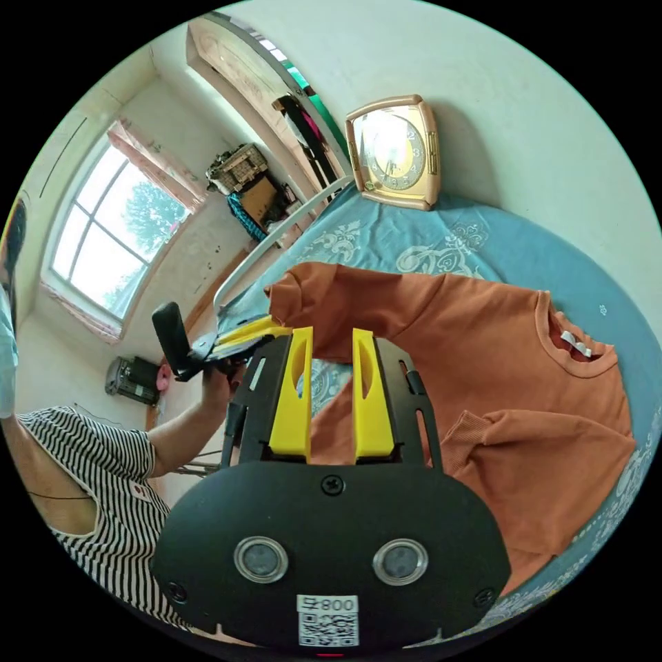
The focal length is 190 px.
**Question:** Guess how far the point at (231,187) is from the lens. Tell me briefly.
**Answer:** The point at (231,187) sits 131.7 cm from the camera.

**Question:** From the camera, how far is the point at (227,229)? Tell me briefly.
**Answer:** The point at (227,229) is at a depth of 218.6 cm.

**Question:** Estimate depth: the point at (400,263). Tell me briefly.
**Answer:** The scene depth at the point at (400,263) is 42.8 cm.

**Question:** I'd like the distance from the camera to the point at (232,218). Use a full sentence.
**Answer:** Relative to the camera, the point at (232,218) sits at a depth of 212.2 cm.

